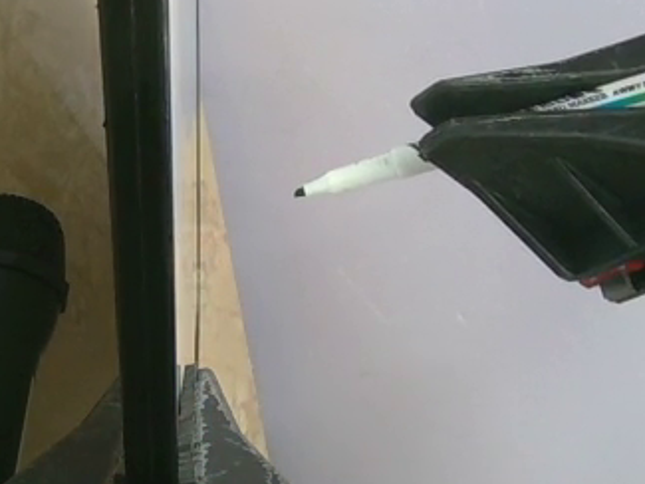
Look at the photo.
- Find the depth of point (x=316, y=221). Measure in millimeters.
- Roughly 675 mm
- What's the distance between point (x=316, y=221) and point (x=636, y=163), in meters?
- Roughly 0.443 m
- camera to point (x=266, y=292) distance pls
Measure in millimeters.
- Roughly 684 mm
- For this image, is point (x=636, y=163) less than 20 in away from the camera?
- Yes
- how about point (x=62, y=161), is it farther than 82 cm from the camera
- No
